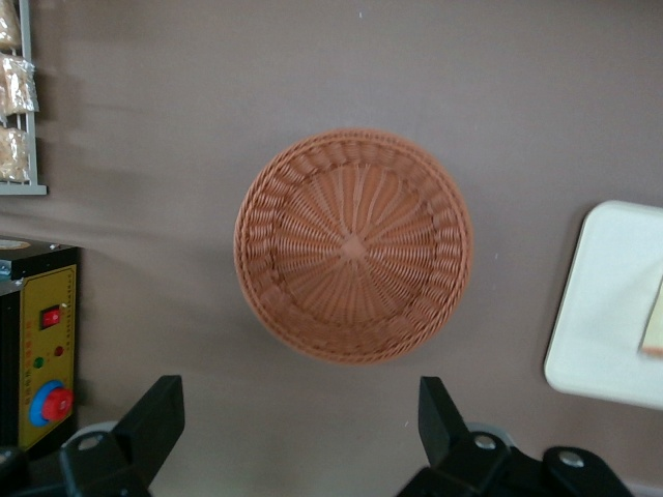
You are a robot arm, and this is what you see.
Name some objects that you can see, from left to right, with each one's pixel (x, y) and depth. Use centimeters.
1. gray metal rack: [26, 121]; 51.6 cm
2. black and yellow machine: [38, 280]; 49.0 cm
3. brown wicker basket: [353, 245]; 53.3 cm
4. white cutting board: [615, 276]; 53.5 cm

